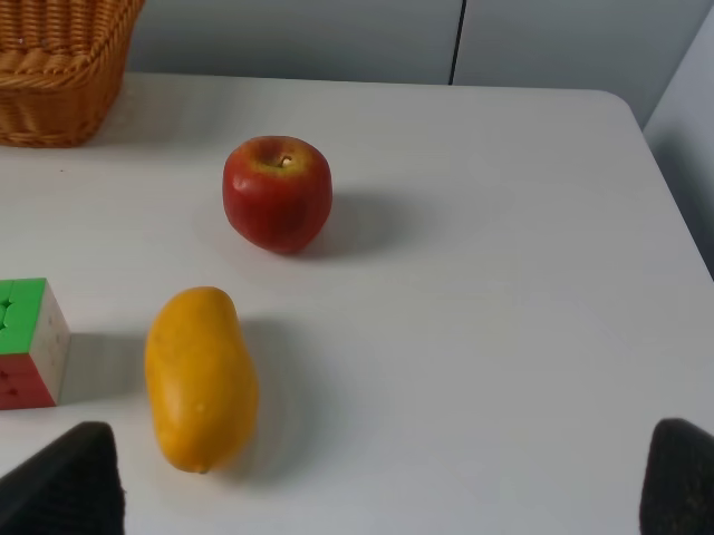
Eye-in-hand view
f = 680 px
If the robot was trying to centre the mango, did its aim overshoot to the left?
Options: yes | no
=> no
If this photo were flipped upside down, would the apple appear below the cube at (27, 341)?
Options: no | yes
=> yes
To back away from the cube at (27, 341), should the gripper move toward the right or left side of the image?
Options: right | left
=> right
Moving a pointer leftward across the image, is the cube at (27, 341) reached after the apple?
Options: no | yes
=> yes
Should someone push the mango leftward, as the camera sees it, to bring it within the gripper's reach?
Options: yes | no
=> no
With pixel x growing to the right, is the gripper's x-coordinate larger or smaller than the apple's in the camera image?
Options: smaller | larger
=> larger
